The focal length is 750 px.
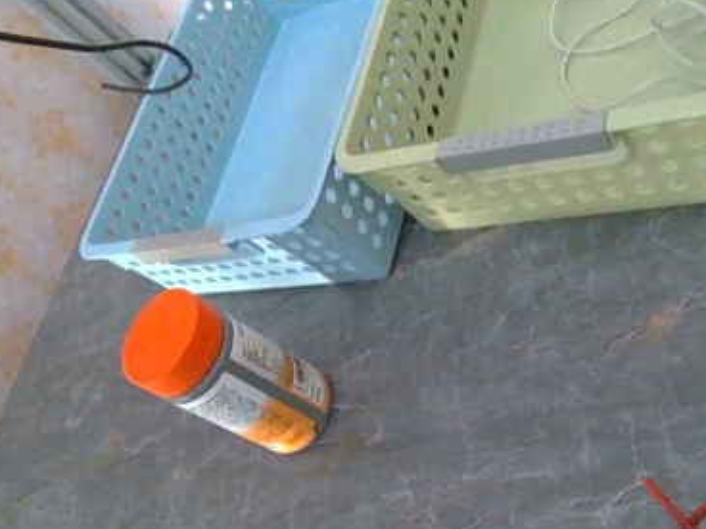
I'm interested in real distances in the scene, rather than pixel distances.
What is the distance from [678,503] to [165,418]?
1.101 feet

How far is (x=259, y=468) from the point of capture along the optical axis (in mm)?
432

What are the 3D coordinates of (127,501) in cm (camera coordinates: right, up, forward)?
(-14.7, -15.5, 48.8)

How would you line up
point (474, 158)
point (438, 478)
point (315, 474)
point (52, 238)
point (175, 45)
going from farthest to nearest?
point (52, 238), point (175, 45), point (315, 474), point (438, 478), point (474, 158)

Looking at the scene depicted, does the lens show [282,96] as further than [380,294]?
Yes

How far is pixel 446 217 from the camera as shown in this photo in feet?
1.369

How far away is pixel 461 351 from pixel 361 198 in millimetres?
102

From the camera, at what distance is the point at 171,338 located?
35.7cm

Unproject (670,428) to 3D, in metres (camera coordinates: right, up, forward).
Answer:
(0.134, -0.069, 0.305)

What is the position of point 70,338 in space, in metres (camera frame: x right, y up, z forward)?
(-0.234, -0.062, 0.629)

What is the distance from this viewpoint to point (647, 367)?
0.324m

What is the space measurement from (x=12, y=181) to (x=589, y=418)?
2.046 feet

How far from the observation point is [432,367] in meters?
0.394

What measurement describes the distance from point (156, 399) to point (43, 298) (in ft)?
0.984

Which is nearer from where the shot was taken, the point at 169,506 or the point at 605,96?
the point at 605,96

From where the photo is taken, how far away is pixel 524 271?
39.0 centimetres

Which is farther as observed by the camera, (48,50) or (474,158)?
(48,50)

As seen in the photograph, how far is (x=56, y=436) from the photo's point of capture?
1.880 ft

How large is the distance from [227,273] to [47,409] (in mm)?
224

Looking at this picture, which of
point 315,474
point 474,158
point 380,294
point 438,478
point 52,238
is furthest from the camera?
point 52,238

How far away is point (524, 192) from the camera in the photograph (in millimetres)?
372

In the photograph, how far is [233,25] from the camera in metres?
0.626

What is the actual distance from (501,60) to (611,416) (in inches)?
9.78
